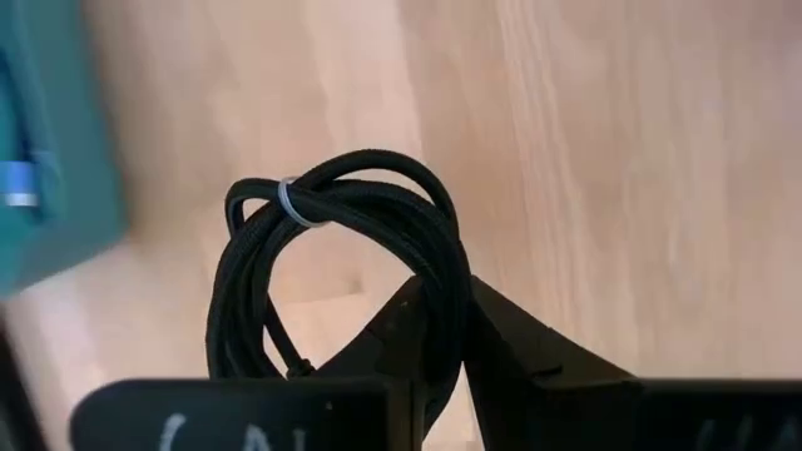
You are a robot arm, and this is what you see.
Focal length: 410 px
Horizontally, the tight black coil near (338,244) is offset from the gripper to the left.
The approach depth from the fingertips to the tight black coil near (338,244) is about 10.6 centimetres.
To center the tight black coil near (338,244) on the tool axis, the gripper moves 4.6 centimetres to the left and 2.7 centimetres down.
